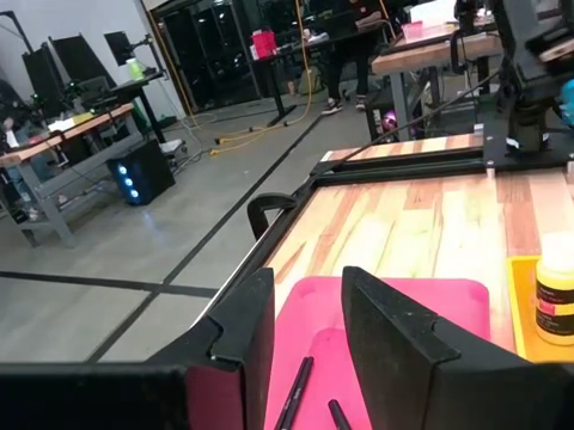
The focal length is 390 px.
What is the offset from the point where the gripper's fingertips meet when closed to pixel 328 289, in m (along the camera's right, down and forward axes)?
(0.037, 0.060, 0.308)

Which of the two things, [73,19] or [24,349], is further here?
[73,19]

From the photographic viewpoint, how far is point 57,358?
6.525 feet

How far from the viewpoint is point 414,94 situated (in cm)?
227.1

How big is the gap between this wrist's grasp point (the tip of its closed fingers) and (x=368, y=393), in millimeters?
33

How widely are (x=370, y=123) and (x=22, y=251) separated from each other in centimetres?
334.7

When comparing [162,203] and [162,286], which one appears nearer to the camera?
[162,286]

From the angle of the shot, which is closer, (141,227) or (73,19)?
(141,227)

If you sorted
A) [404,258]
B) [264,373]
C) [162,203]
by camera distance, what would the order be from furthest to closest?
[162,203] > [404,258] > [264,373]

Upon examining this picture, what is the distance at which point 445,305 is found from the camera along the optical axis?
1.218 ft

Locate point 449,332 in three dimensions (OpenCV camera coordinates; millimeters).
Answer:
(28, 21, 68)

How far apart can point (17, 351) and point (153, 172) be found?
6.595 feet

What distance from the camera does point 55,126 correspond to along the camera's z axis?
10.684 feet

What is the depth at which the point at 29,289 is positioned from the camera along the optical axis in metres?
2.801

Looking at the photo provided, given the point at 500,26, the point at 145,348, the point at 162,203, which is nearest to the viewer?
the point at 500,26

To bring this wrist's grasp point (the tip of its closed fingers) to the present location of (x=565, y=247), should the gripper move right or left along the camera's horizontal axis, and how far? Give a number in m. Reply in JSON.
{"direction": "right", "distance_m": 0.211}

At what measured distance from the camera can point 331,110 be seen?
14.769 ft

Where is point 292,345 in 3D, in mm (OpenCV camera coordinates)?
(5, 135, 398)

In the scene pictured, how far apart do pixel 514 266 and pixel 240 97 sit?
18.578ft

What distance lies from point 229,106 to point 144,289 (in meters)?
4.150

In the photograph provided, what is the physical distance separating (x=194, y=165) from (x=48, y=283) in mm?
2011

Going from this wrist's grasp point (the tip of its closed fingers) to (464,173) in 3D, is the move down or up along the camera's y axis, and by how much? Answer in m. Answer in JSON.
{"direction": "up", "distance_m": 0.090}

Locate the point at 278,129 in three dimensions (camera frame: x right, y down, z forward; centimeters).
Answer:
(-10.9, -101.3, 460.5)

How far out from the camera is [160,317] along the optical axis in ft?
6.702

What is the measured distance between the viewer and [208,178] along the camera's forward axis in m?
3.798

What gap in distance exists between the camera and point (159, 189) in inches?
150.30

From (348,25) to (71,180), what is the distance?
2.837 m
